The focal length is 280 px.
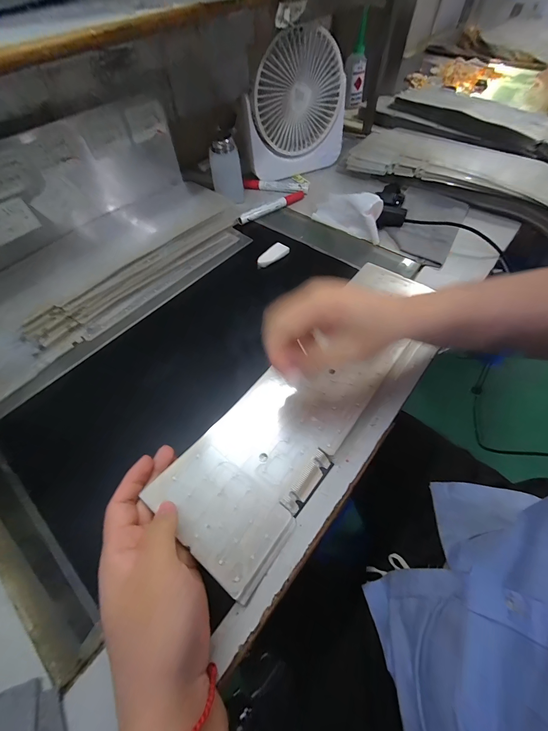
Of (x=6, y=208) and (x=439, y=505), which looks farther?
(x=439, y=505)

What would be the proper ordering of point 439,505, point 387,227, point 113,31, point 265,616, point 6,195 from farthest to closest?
point 387,227 → point 439,505 → point 6,195 → point 113,31 → point 265,616

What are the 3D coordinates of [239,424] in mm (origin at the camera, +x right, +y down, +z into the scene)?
(-36, 61, 295)

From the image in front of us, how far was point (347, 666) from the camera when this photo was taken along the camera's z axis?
373 millimetres

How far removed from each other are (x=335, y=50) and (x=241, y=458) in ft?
2.11

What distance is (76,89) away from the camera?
9.96 inches

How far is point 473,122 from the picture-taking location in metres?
0.62

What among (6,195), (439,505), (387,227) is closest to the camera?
(6,195)

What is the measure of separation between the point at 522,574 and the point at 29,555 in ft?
1.46

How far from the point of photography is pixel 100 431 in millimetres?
332

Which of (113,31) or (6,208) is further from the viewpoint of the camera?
(6,208)

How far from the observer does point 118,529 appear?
20.8cm

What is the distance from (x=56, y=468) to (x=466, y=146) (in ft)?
2.89

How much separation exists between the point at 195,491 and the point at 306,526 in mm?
293

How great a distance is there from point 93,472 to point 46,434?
71 mm

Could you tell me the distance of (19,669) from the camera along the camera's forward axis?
0.693 feet

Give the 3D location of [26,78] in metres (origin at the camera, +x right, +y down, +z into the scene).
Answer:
(-0.197, -0.229, 0.226)

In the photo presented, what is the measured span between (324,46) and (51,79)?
1.419ft

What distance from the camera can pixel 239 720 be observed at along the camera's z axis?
0.621ft

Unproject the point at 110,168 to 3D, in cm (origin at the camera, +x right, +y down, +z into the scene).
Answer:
(-24.2, -29.1, 41.9)

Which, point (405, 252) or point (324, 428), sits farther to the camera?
point (405, 252)

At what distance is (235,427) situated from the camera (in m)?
0.29

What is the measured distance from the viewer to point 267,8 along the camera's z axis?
0.34 meters
